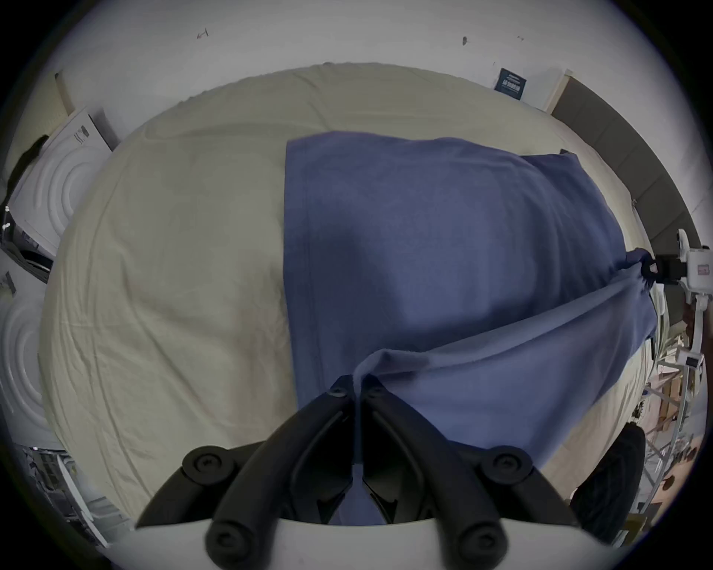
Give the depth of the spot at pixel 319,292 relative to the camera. 6.0 in.
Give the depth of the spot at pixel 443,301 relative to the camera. 6.2 in.
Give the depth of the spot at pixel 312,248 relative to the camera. 6.4 in.
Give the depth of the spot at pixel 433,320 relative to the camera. 6.0 in.
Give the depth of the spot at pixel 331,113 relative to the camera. 9.3 in.
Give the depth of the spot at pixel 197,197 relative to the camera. 6.8 in.
